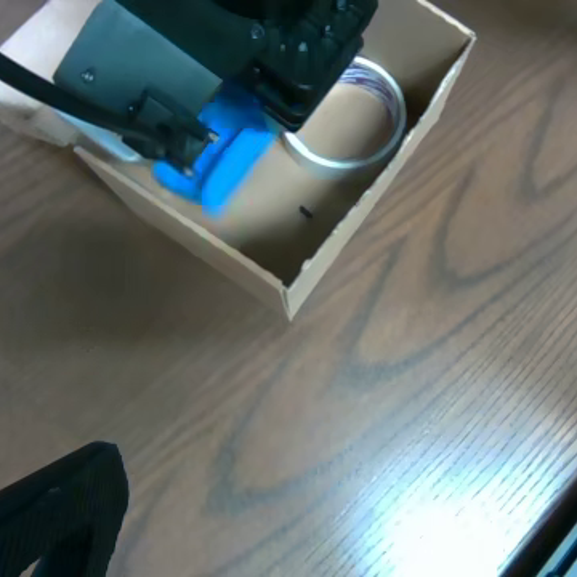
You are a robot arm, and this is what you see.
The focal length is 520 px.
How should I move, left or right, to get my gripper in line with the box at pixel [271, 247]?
left
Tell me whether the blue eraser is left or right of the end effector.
left
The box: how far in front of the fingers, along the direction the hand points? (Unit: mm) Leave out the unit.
271
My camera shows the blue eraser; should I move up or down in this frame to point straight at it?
up
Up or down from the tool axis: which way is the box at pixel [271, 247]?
down
